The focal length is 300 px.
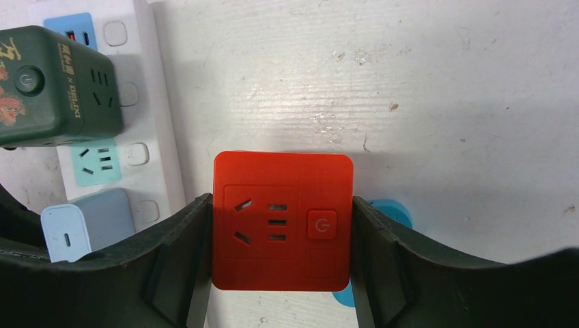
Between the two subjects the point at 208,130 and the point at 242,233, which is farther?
the point at 208,130

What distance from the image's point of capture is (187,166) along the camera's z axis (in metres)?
0.236

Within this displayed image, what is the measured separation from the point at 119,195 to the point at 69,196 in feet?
0.140

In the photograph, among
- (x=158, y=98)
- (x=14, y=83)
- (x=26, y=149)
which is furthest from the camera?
(x=26, y=149)

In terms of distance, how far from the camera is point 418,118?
0.176 meters

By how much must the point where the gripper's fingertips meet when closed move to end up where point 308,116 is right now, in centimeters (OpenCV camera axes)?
(1.7, -5.0, 4.9)

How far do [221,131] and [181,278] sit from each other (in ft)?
0.471

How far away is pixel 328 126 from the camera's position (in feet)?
0.639

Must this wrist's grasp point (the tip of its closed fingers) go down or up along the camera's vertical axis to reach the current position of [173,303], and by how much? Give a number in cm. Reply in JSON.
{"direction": "down", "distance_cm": 2.3}

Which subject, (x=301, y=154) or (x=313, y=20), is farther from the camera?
(x=313, y=20)

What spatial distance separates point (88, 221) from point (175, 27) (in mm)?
150

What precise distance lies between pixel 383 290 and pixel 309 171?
53 millimetres

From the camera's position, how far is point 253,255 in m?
0.123

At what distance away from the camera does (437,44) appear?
0.167 metres

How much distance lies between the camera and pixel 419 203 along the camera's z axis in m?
0.181

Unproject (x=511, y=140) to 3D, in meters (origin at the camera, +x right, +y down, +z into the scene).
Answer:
(0.123, -0.013, 0.161)

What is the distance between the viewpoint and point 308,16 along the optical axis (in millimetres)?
190

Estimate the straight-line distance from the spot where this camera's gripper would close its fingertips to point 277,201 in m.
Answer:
0.027

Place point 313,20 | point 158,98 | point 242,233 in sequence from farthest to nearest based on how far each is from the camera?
point 158,98 > point 313,20 > point 242,233

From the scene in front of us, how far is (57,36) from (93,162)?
8.9 centimetres

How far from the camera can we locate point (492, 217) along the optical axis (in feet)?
0.554

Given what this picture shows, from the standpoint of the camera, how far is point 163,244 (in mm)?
82

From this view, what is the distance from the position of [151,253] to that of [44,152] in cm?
30.6

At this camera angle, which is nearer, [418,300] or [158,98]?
[418,300]

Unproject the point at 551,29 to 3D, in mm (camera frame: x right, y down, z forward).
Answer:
(135, -68, 149)

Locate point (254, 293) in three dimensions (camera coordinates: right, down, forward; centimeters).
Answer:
(-2.6, 10.1, 23.1)

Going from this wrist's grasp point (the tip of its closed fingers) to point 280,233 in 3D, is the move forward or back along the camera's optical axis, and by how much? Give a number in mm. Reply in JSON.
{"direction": "back", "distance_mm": 27}
